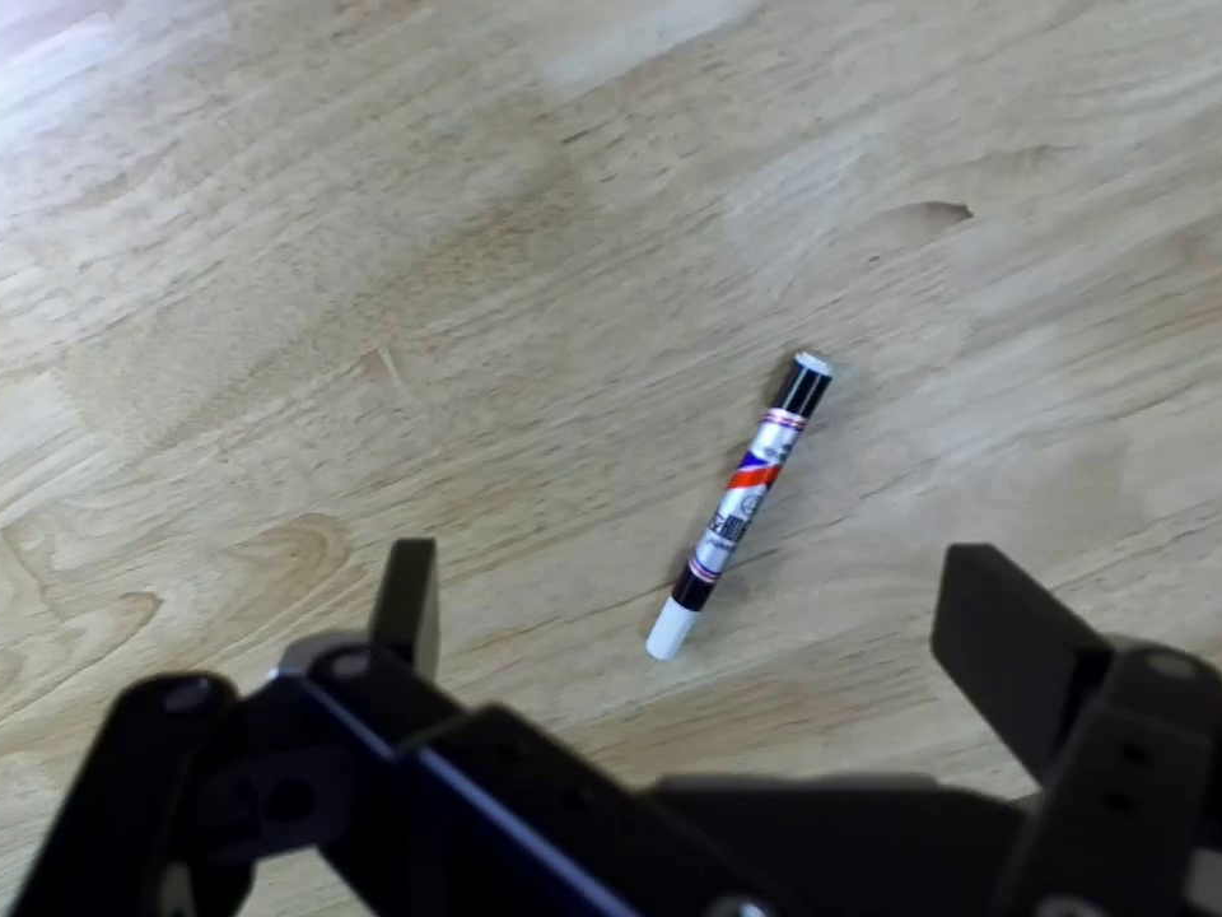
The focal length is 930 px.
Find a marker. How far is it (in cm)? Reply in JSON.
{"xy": [746, 502], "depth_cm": 37.6}
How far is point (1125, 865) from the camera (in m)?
0.07
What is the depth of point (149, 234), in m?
0.36
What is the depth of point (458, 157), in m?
0.35
